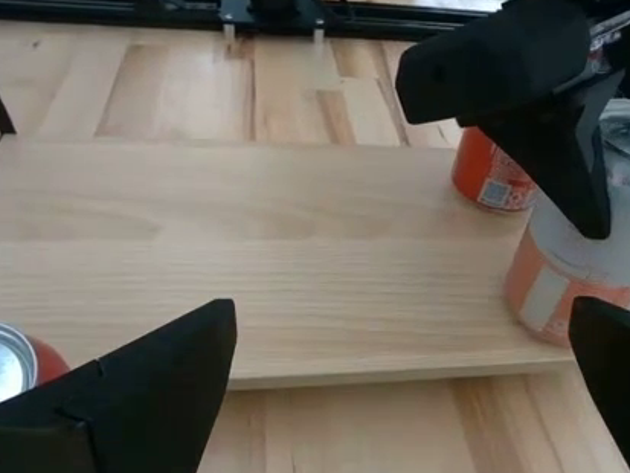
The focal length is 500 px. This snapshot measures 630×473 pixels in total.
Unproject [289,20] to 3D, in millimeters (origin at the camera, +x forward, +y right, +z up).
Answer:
(603, -30, 262)

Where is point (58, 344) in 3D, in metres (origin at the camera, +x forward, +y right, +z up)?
(0.261, -0.127, -0.054)

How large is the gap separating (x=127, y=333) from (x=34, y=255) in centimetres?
8.0

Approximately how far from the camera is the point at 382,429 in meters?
0.278

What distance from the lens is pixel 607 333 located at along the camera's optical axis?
88mm

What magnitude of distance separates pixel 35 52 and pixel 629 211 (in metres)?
0.575

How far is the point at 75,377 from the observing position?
0.240 ft

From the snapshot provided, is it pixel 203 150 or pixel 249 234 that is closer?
pixel 249 234

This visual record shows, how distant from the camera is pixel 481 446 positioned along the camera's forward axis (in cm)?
27.3

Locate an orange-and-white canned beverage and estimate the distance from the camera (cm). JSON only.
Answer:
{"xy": [594, 247], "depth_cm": 22.2}

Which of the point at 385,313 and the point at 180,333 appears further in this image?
the point at 385,313

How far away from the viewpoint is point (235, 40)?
602 millimetres

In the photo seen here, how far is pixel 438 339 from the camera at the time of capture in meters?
0.273

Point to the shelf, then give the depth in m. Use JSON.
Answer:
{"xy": [261, 260], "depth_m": 0.306}

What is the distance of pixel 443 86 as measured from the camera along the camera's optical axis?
166 mm

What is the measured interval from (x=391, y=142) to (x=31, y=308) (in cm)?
32.9

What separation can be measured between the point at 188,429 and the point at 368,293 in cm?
21.3

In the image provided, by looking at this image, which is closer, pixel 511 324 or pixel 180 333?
pixel 180 333

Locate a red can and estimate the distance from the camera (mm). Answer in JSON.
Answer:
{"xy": [488, 180], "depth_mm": 323}

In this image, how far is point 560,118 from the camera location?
178 millimetres
